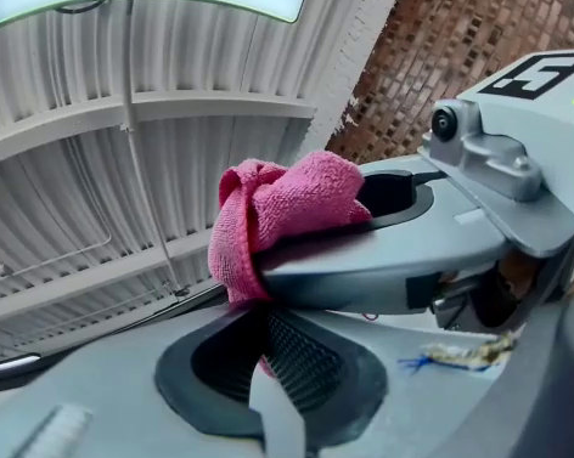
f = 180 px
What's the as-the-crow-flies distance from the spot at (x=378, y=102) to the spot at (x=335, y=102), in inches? ~12.6 in
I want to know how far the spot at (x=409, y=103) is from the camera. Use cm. ~75.1 cm
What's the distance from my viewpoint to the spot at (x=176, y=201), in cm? ~134.2 cm
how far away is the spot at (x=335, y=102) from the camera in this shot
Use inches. ~42.0 in
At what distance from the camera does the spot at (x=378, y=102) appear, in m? ~0.865 m
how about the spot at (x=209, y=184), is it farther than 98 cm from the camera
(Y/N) Y
